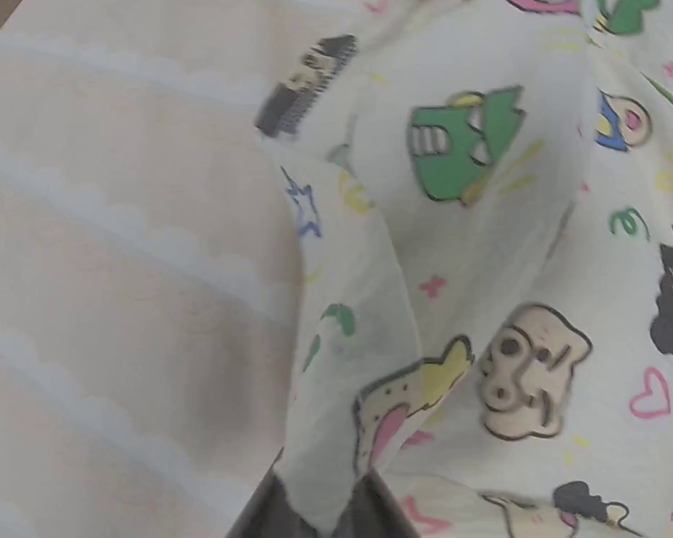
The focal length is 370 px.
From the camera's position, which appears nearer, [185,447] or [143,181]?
[185,447]

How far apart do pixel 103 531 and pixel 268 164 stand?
0.172 m

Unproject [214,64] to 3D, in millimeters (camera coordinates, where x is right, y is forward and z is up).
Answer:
(-59, 159, 99)

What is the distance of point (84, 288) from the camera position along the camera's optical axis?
142 millimetres

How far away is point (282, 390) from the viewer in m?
0.131

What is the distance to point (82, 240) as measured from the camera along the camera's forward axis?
14.6cm

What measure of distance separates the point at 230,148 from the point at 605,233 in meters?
0.156

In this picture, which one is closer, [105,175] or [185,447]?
[185,447]

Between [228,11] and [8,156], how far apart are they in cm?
14.8

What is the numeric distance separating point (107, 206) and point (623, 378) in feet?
0.723

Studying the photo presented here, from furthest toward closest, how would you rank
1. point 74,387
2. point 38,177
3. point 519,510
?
point 38,177
point 74,387
point 519,510

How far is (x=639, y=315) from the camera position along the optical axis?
11.6cm

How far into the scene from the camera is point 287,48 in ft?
0.520

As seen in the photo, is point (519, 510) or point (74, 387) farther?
point (74, 387)

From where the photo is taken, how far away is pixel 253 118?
0.152m

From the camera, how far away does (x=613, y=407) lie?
113mm

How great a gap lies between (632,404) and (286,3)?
23.8 centimetres

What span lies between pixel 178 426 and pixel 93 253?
83 millimetres

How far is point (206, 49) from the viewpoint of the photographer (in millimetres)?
162

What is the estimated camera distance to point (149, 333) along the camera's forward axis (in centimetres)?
13.7

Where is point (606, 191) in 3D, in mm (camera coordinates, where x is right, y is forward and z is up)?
(111, 130, 30)

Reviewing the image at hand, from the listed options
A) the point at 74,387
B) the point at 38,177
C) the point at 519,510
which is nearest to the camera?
the point at 519,510

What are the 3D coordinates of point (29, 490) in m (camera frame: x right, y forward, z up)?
(-0.140, 0.125, -0.105)
